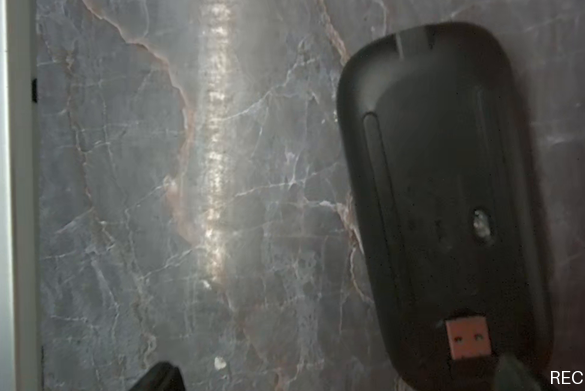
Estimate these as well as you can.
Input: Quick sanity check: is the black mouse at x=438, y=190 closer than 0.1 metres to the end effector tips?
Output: yep
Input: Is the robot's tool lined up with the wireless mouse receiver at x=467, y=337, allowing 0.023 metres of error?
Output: nope
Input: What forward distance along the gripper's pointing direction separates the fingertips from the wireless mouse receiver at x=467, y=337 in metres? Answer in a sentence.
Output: In the pointing direction, the distance still to close between the jaws and the wireless mouse receiver at x=467, y=337 is 0.027 metres.
